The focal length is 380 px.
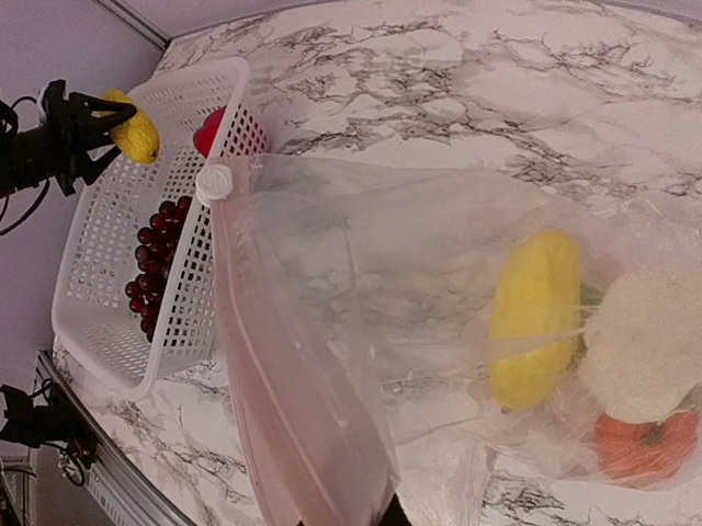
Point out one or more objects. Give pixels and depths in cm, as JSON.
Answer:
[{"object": "zip-top bag", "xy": [362, 252], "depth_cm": 32.2}]

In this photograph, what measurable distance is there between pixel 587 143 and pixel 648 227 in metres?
0.090

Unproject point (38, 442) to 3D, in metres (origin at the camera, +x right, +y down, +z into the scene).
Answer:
(-0.485, 0.292, 0.419)

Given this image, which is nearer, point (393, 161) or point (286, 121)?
point (393, 161)

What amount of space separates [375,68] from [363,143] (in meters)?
0.100

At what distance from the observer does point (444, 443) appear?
26.9 centimetres

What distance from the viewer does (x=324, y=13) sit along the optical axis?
1.486ft

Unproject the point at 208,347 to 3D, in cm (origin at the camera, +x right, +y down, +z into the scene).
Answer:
(-14.2, 9.4, 38.0)

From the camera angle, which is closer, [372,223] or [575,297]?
[575,297]

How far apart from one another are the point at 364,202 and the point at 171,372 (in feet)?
0.781

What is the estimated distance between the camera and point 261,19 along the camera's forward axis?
20.27 inches

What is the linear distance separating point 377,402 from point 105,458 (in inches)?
17.99

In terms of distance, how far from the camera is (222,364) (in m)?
0.381

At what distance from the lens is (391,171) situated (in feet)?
1.129

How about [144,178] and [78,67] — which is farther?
[78,67]

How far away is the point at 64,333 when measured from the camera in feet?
1.208

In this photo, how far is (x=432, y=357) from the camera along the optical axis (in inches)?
11.36

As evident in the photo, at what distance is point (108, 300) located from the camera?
0.459 meters
